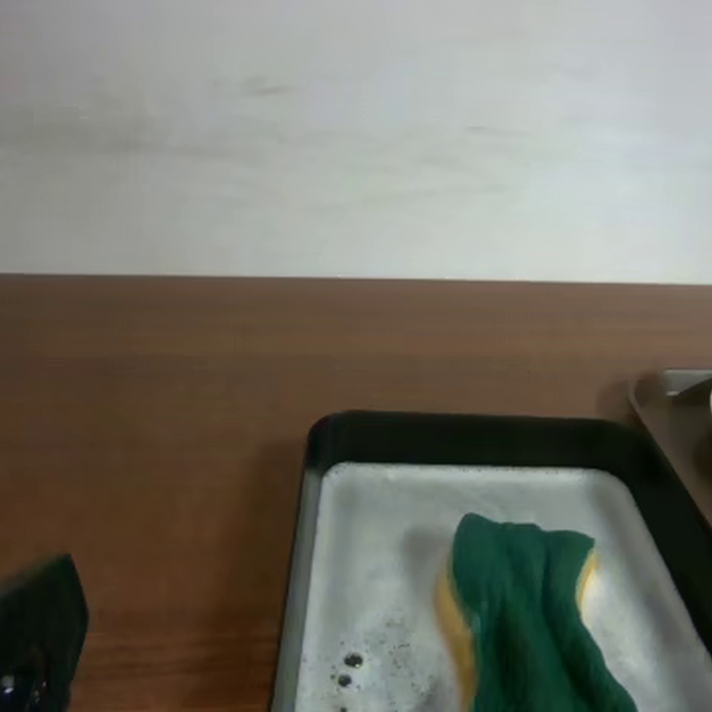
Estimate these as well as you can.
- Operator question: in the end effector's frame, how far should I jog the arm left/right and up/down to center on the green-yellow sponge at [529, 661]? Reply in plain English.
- To center the green-yellow sponge at [529, 661] on the tool axis, the gripper moves 4.6 centimetres right and 13.2 centimetres down.
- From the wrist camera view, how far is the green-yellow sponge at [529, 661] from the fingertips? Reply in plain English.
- The distance separating the green-yellow sponge at [529, 661] from the fingertips is 16.7 centimetres.
